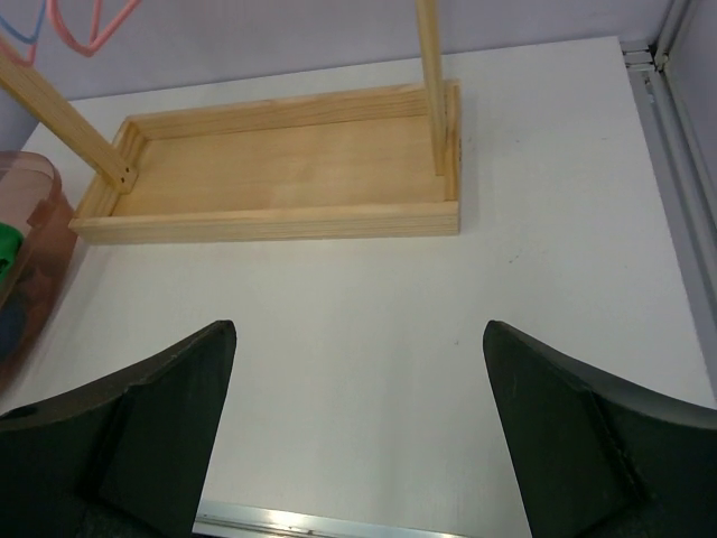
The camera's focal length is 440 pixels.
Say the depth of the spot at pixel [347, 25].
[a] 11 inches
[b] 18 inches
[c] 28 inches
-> c
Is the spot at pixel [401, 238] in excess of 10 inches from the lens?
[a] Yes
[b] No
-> a
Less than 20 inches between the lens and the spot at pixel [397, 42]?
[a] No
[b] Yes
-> a
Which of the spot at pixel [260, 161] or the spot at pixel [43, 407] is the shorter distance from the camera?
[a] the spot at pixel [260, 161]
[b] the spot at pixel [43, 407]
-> b
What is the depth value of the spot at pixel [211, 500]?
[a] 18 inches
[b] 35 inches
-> a
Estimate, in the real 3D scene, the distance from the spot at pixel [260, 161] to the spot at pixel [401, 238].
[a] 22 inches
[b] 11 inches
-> b
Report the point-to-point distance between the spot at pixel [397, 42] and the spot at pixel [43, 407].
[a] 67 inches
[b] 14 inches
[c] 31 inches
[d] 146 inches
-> c
